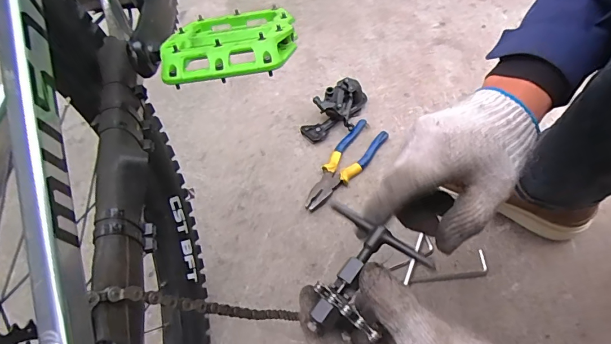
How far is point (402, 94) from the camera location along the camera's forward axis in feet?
2.505

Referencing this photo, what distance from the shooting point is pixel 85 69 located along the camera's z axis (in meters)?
0.353

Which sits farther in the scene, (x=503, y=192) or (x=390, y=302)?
(x=503, y=192)

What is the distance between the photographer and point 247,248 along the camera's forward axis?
2.091 feet

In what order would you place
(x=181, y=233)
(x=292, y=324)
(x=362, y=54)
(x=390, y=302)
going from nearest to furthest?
(x=390, y=302), (x=181, y=233), (x=292, y=324), (x=362, y=54)

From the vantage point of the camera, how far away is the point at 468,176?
0.314m

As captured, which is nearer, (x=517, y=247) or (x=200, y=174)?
(x=517, y=247)

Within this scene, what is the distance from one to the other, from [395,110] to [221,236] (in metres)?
0.386

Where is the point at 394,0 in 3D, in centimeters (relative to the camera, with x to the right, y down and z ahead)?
(19.6, -37.7, 88.4)

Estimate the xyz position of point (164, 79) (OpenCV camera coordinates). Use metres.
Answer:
(-0.097, -0.064, 0.278)

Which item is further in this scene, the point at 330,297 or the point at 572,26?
the point at 572,26

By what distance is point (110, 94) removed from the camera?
327 millimetres

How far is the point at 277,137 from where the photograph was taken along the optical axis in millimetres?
742

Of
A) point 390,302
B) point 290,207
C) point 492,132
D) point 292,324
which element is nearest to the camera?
point 390,302

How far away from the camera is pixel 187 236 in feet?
1.711

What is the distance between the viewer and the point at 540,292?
0.578 meters

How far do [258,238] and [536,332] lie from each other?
1.372ft

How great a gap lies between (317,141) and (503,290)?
0.376 metres

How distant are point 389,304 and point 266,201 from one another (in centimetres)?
42.3

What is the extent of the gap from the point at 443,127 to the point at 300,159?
41.3cm

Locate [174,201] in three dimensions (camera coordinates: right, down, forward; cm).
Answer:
(-16.3, 3.7, 50.0)

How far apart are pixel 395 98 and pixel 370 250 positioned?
0.519m

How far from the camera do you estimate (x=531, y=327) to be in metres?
0.553
